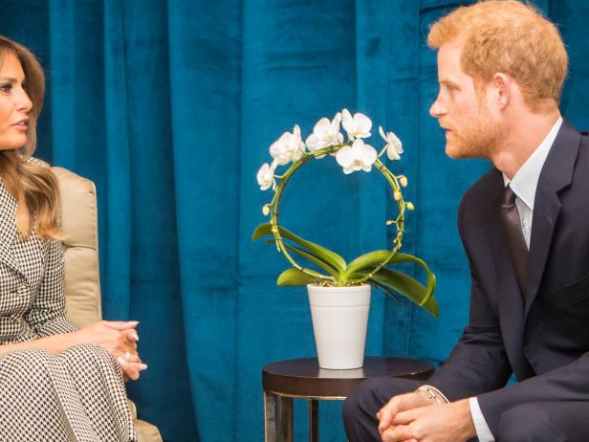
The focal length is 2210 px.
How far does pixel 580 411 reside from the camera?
3503mm

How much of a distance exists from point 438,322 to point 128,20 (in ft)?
4.34

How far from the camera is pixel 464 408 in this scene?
12.2 feet

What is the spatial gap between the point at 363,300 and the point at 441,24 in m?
0.83

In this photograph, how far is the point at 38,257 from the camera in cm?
466

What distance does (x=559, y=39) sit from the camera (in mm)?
4023

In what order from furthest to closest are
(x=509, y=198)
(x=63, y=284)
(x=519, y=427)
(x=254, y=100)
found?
(x=254, y=100) > (x=63, y=284) > (x=509, y=198) > (x=519, y=427)

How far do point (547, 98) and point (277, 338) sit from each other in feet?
7.50

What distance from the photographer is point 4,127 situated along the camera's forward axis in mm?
4656

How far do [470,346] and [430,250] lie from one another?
1.53 meters

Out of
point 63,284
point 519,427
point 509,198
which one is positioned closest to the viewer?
point 519,427

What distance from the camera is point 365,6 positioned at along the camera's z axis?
5.72 metres

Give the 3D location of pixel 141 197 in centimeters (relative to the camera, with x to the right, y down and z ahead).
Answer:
(-44, -7, 642)

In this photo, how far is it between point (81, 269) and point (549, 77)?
153cm

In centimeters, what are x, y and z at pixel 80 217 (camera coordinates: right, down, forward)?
(-49, -1, 508)

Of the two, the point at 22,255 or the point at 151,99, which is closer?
the point at 22,255

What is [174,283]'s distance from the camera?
255 inches

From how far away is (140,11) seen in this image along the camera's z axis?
6339 millimetres

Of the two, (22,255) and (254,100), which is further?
(254,100)

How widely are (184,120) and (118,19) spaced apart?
14.2 inches

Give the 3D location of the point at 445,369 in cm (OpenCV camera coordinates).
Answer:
(29, 28, 420)

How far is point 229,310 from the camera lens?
20.6 ft

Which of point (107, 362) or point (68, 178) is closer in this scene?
point (107, 362)
